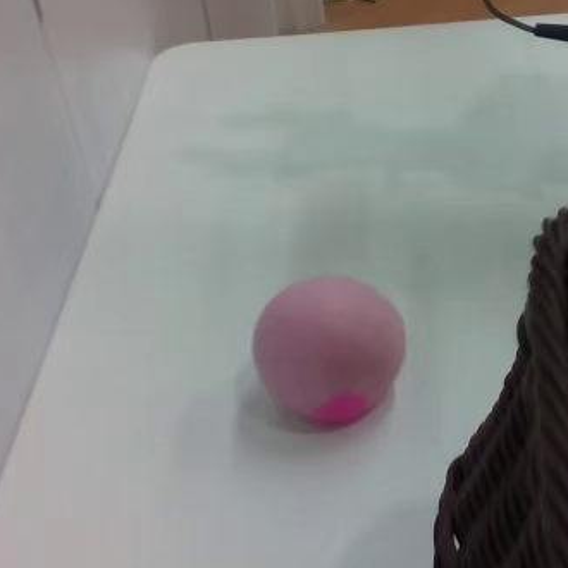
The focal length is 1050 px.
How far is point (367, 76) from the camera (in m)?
0.703
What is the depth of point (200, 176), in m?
0.619
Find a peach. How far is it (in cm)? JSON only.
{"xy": [326, 348], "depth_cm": 41.1}
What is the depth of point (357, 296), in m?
0.417
